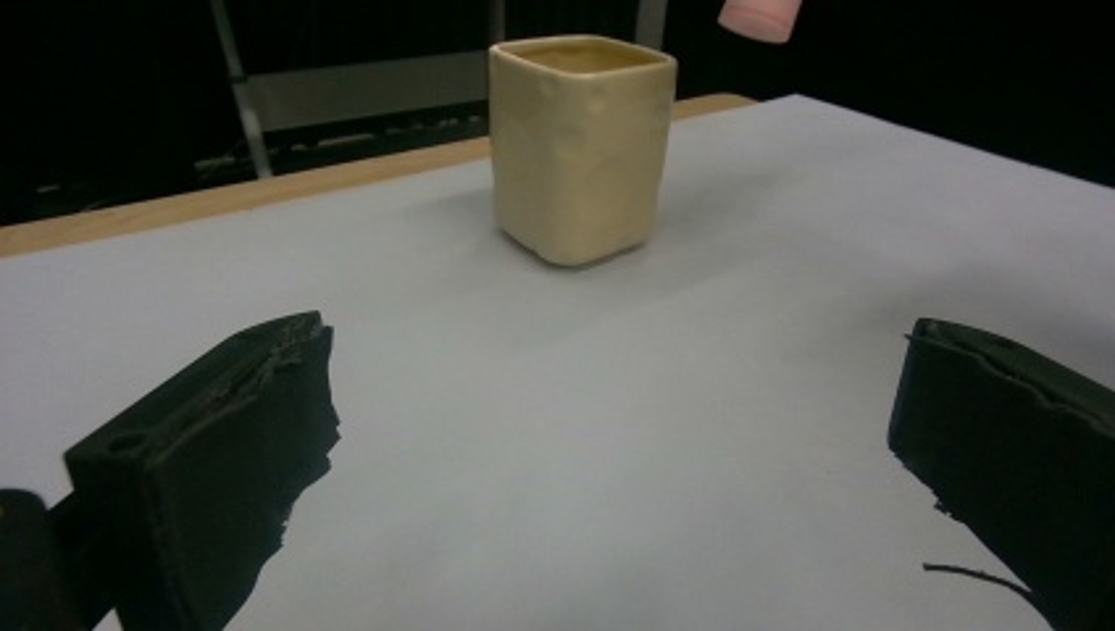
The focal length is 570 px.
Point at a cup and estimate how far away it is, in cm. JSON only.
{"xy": [585, 145], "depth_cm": 28.8}
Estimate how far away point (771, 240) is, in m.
0.376
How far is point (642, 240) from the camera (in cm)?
37.0
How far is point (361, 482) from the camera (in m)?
0.213
